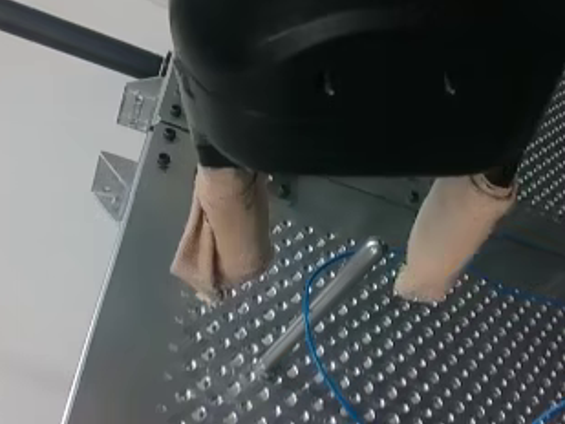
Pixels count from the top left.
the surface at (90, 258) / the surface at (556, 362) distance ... 40.7 cm
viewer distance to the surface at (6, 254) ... 37.1 cm
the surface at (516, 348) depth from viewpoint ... 48.3 cm
